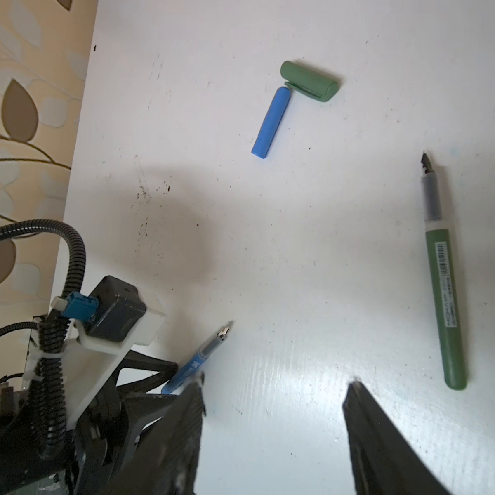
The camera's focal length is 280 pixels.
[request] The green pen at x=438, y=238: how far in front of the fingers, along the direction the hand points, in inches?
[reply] The green pen at x=438, y=238 lies ahead of the gripper tips, along the gripper axis, by 3.0 in.
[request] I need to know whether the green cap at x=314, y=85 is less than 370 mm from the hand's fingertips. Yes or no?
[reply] yes
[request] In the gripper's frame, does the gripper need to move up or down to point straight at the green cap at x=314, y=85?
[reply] In the tool frame, the vertical direction toward the green cap at x=314, y=85 is up.
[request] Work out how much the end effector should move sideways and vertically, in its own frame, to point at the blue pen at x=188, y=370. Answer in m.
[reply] The alignment correction needed for the blue pen at x=188, y=370 in the end effector's frame is 0.084 m to the left and 0.147 m down.
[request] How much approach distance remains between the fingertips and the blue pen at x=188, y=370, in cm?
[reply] The forward distance from the fingertips along the gripper's pointing direction to the blue pen at x=188, y=370 is 13.3 cm.
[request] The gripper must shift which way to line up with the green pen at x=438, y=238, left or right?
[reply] Relative to the end effector, the green pen at x=438, y=238 falls on the right.
